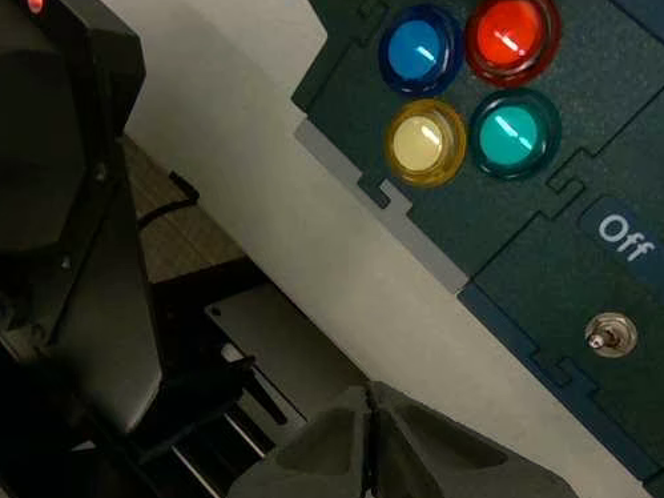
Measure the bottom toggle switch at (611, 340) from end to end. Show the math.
True span ≈ 1.7 cm
Endpoints: (611, 312), (611, 357)
Span in the image = 357 − 312 = 45 px
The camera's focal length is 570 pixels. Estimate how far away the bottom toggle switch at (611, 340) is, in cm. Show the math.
Distance = focal length × true span / span in the image = 570 × 1.7 / 45 = 21.5 cm
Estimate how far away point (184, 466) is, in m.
0.362
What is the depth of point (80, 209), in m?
0.293
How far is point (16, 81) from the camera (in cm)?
24.8
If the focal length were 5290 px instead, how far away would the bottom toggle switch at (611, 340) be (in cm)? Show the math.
Distance = focal length × true span / span in the image = 5290 × 1.7 / 45 = 199.8 cm
